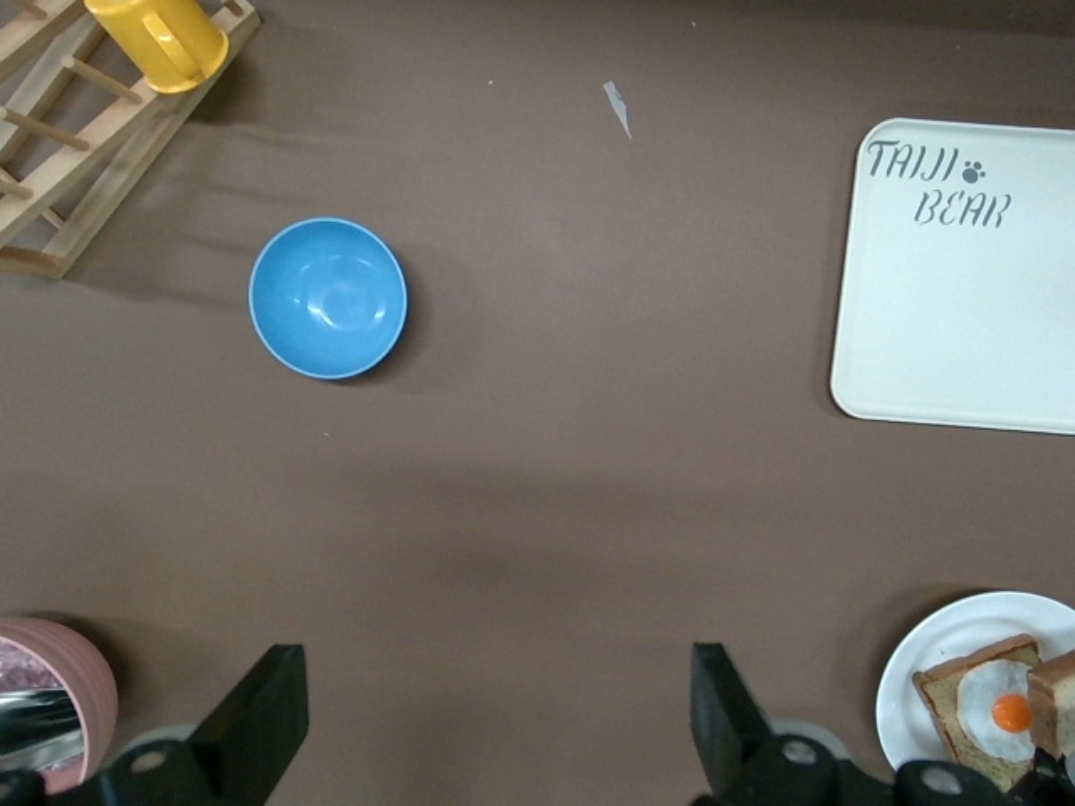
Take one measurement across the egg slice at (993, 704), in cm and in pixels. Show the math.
Physical size ~ 8.5 cm
Edges: (991, 662), (997, 756)
Size in pixels = sqrt((997 - 991)**2 + (756 - 662)**2) = 94 px
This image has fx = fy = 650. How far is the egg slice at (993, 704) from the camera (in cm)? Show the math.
Depth = focal length * physical size / size in pixels = 650 * 8.5 / 94 = 58.8 cm
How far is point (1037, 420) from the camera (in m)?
0.59
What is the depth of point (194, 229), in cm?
59.3
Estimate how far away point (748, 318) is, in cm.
59.2
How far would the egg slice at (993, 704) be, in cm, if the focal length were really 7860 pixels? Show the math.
Depth = focal length * physical size / size in pixels = 7860 * 8.5 / 94 = 710.7 cm
